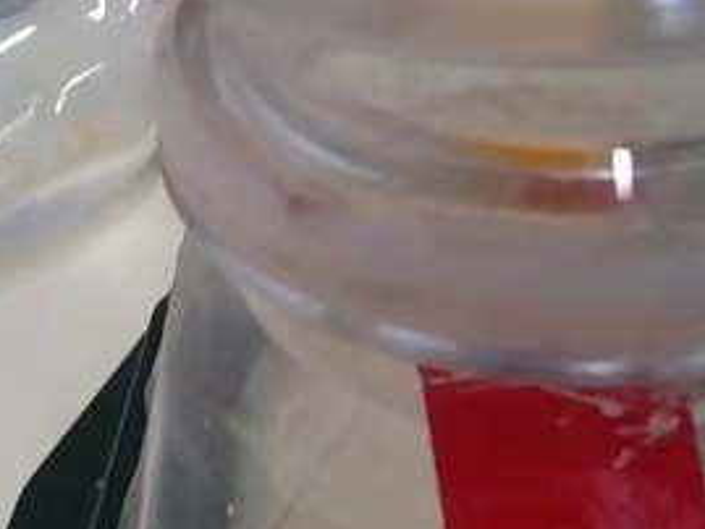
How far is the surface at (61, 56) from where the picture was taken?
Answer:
28.5 centimeters
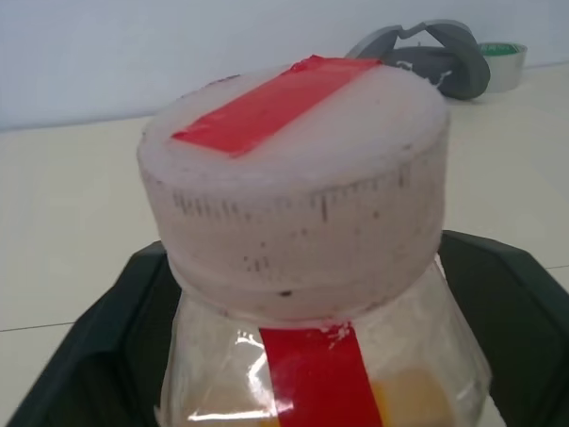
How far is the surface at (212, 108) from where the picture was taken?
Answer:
6.9 centimeters
